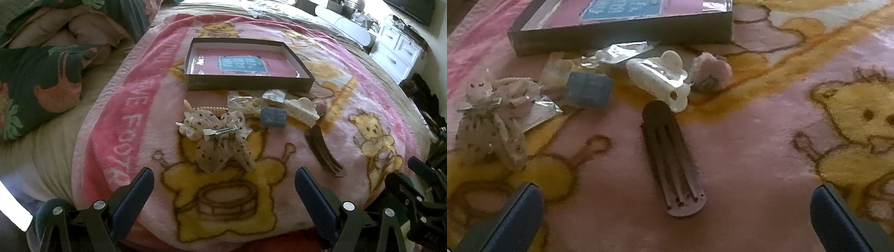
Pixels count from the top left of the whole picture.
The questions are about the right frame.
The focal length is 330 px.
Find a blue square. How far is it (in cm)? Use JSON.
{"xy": [587, 90], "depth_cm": 29.6}
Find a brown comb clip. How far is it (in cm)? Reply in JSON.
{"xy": [673, 159], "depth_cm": 25.4}
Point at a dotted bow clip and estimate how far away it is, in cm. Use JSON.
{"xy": [493, 122], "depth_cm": 26.3}
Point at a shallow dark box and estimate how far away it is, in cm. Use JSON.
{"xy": [627, 38], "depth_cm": 39.1}
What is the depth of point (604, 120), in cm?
29.8
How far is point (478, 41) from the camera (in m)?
0.48
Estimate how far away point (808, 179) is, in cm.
23.9
